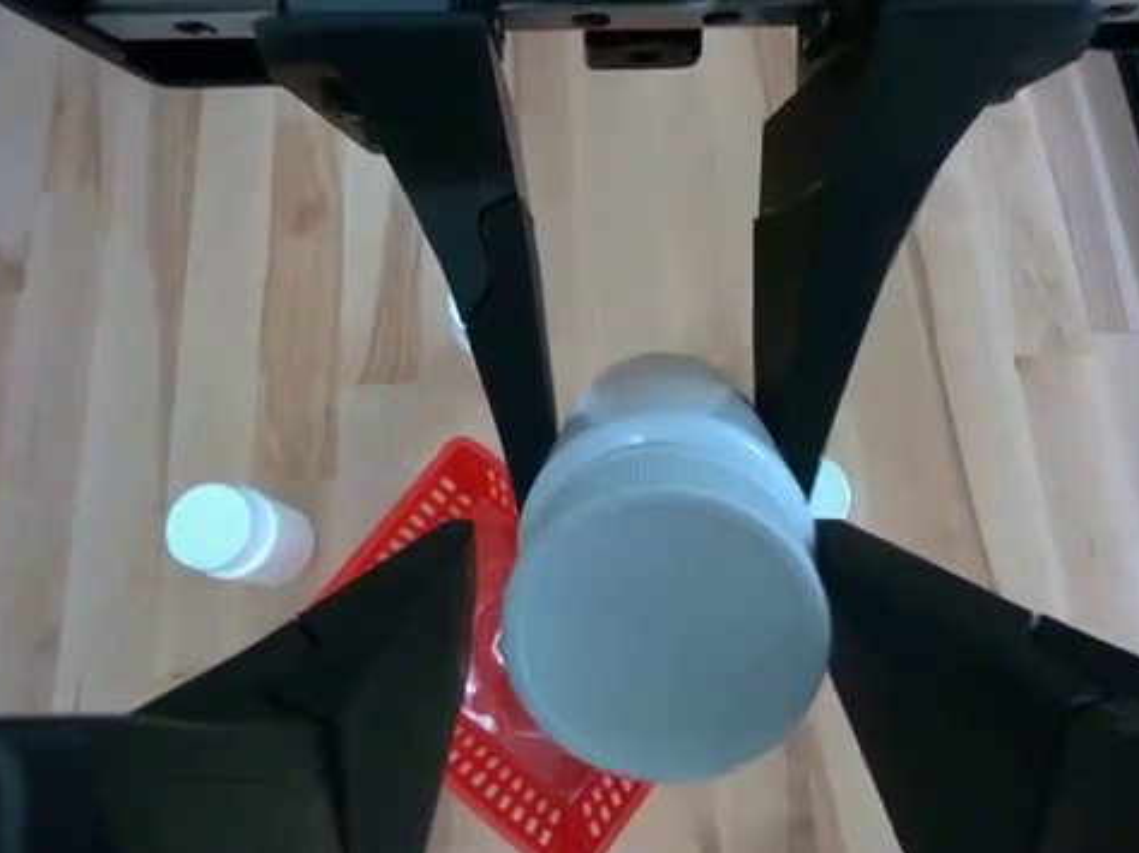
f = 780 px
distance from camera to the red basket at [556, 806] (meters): 0.335
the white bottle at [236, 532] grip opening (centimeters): 3.9
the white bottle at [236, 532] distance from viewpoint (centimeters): 31.8
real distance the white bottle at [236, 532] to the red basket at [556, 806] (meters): 0.178
